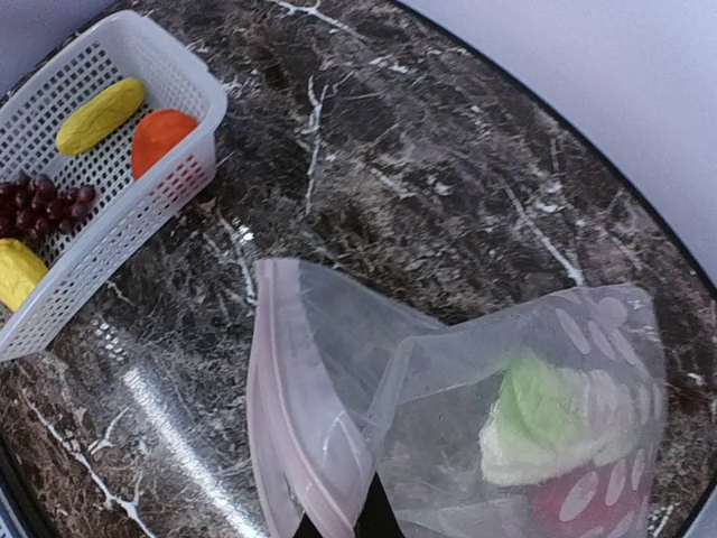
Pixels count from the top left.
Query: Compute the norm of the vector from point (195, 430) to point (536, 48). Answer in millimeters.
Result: approx. 515mm
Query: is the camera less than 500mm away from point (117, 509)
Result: yes
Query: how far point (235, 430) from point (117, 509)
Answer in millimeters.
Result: approx. 157mm
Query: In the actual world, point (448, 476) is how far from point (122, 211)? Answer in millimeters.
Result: approx. 304mm
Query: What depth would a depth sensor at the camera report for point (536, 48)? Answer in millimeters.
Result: approx. 345mm
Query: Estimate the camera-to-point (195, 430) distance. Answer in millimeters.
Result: approx. 290mm
